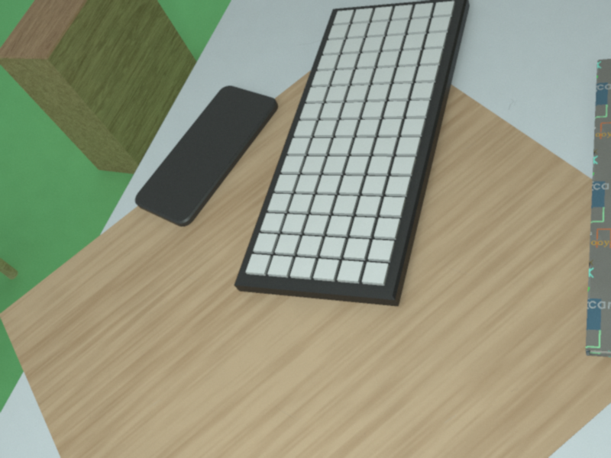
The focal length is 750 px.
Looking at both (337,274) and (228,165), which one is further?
(228,165)

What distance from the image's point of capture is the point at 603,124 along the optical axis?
537mm

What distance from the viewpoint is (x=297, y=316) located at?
0.550 m

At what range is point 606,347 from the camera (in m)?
0.450

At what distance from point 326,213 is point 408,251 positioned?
74 mm

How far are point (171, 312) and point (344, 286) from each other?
0.150 metres

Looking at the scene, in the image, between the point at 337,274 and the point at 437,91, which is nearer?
the point at 337,274

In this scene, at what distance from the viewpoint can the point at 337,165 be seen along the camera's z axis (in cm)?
59.5

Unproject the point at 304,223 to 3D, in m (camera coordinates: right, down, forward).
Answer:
(-0.001, -0.004, 0.576)

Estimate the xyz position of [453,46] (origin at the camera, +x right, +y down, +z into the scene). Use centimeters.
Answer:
(12.4, -15.3, 62.7)

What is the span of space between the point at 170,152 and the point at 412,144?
9.19 inches

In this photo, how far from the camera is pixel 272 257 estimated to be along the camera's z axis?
1.873 feet

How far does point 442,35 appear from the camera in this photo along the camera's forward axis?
0.634m

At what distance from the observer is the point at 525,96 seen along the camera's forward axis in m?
0.589

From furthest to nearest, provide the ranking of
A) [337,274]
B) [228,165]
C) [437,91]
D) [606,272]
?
1. [228,165]
2. [437,91]
3. [337,274]
4. [606,272]

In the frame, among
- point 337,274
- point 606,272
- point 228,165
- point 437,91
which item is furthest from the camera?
point 228,165

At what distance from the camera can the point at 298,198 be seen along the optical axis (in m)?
0.590

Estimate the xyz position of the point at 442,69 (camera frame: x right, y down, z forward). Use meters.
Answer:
(0.113, -0.132, 0.616)

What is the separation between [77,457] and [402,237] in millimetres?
289

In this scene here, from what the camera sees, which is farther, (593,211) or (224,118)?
(224,118)

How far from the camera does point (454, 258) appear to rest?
531 millimetres

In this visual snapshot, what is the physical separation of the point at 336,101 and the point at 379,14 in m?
0.103

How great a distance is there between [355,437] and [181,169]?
30.1 cm
